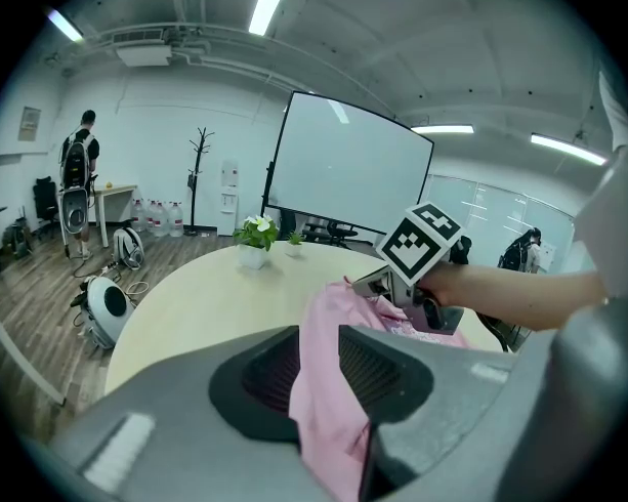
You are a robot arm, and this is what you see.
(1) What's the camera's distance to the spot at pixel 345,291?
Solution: 36.6 centimeters
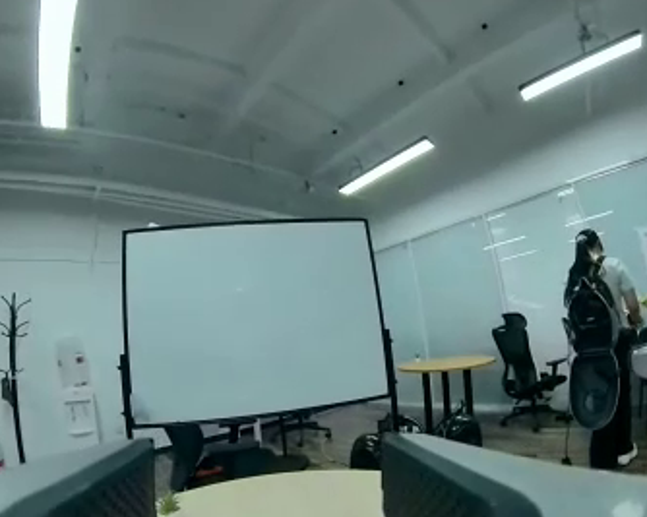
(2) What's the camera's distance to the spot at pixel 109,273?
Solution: 253.7 centimeters
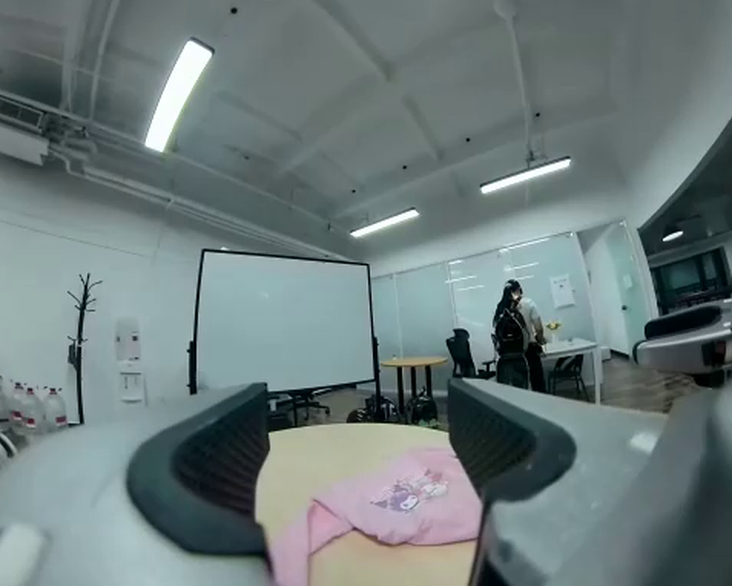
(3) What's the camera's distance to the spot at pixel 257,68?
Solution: 157.0 centimeters
